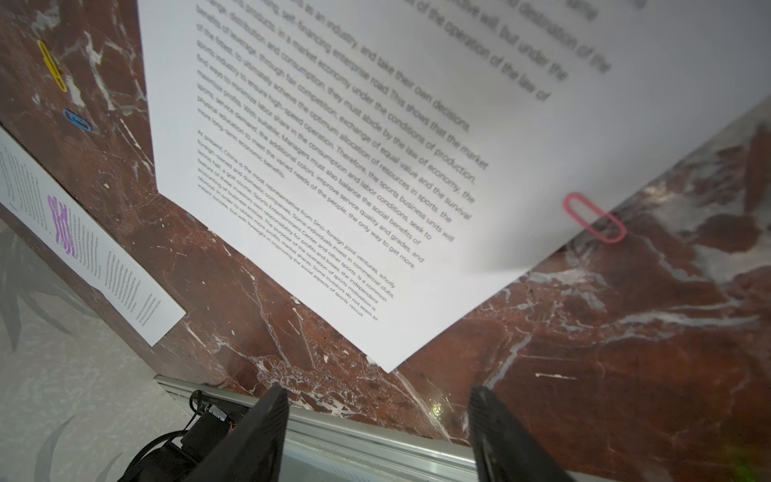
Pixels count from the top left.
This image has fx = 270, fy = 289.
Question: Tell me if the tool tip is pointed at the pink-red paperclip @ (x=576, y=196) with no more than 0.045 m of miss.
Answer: No.

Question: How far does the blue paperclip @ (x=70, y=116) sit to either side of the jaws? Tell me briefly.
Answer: Should be 0.237 m left.

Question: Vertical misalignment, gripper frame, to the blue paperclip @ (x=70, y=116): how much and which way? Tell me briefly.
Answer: That's 0.076 m up, gripper frame.

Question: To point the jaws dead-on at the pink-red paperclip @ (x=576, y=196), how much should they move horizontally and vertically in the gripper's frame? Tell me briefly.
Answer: It's 0.069 m right and 0.059 m up.

